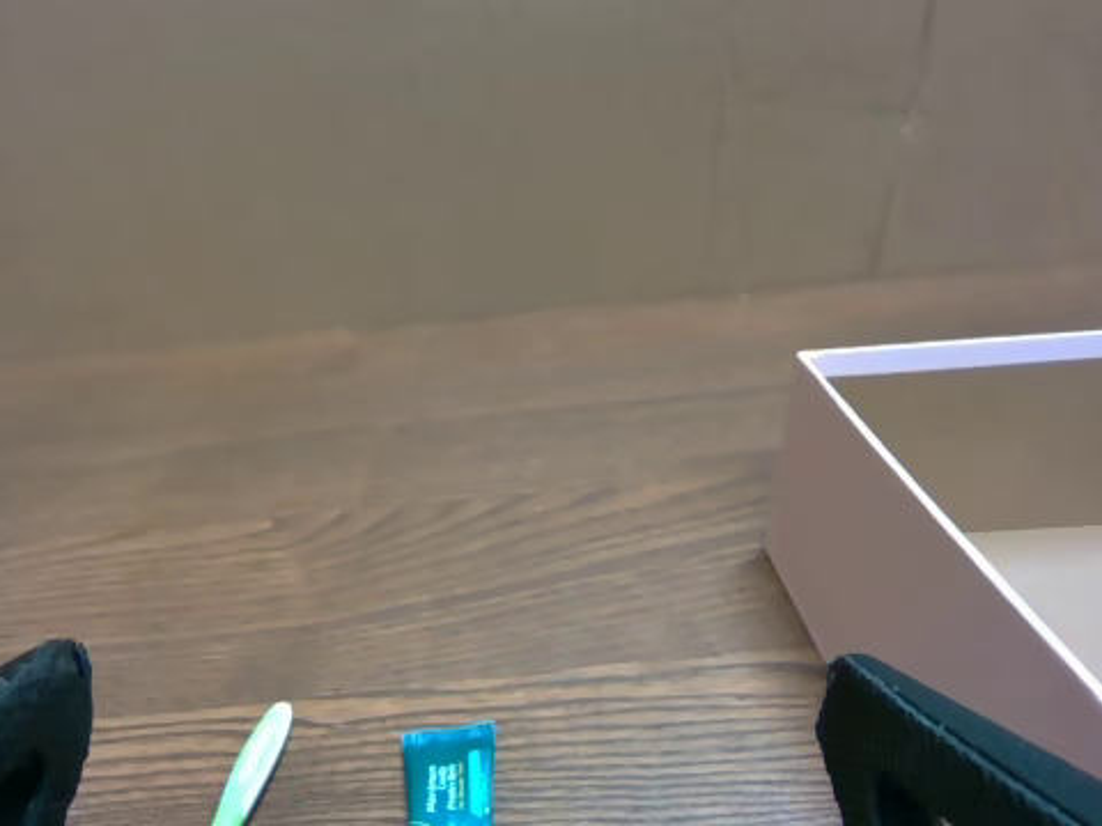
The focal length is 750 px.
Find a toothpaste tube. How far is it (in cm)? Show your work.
Location: (446, 753)
Edge pixels: (405, 774), (492, 774)
Span in the image = 492 - 405 = 87 px
Physical span ~ 3.0 cm
Distance from the camera = focal length * physical span / span in the image = 750 * 3.0 / 87 = 25.9 cm
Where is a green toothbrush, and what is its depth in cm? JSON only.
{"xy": [262, 749], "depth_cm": 27.0}
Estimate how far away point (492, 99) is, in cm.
53.0
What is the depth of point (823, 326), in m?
0.549
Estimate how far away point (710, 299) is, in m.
0.608
